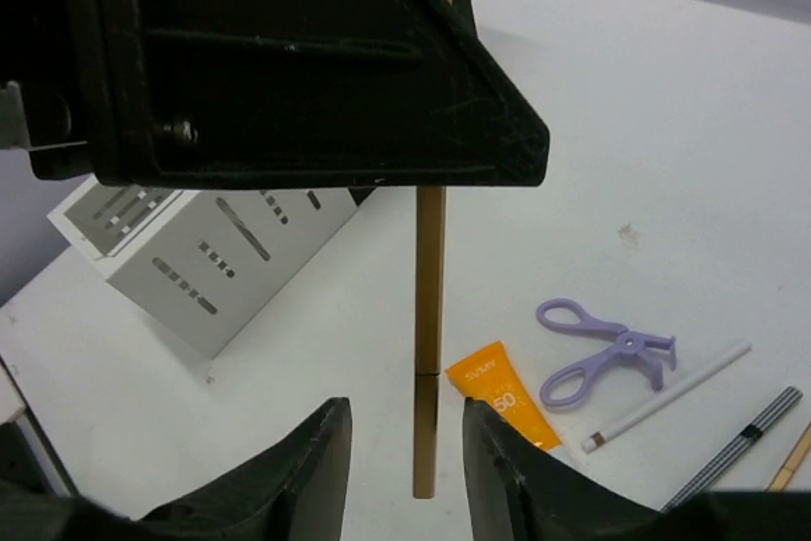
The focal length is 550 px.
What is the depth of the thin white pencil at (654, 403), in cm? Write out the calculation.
True span ≈ 12.8 cm
Opposite edges: (583, 449), (750, 342)
Span in the image = √((750 − 583)² + (449 − 342)²) = 198 px
Depth = focal length × true span ÷ span in the image = 550 × 12.8 ÷ 198 = 35.6 cm
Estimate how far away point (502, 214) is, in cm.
45.6
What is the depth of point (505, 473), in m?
0.091
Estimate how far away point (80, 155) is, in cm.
9.1
